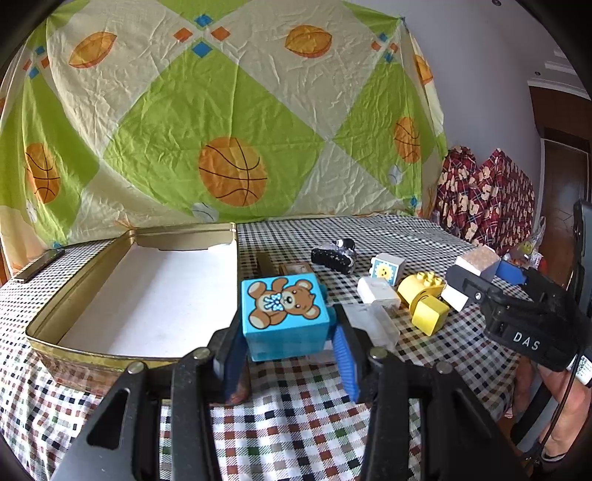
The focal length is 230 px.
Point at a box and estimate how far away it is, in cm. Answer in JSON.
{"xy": [286, 321], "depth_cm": 9.4}
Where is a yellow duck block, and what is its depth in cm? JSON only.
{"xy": [430, 314], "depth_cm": 18.5}
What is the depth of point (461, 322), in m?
0.197
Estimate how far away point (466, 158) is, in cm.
70.1
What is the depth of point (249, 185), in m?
0.486
